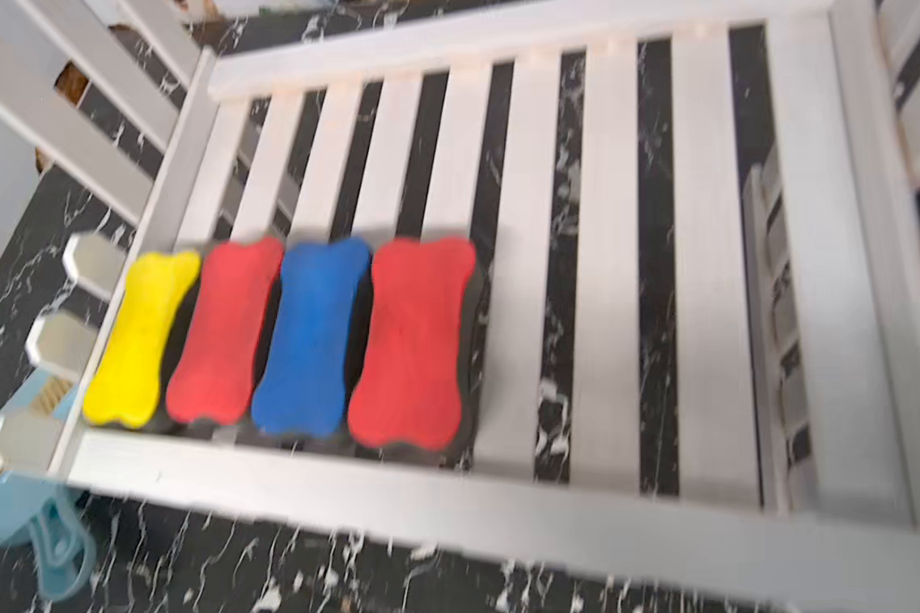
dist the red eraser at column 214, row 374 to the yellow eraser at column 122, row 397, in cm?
4.1
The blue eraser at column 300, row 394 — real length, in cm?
6.8
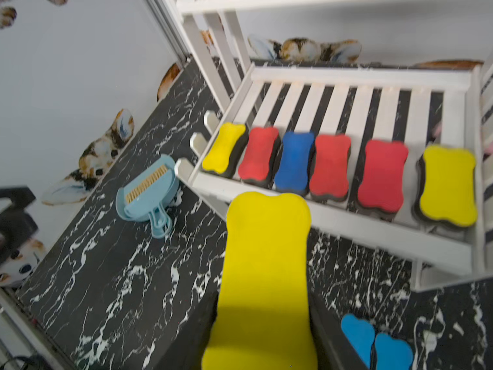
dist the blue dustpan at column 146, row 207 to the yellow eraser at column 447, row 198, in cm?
45.8
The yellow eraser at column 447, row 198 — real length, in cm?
6.7
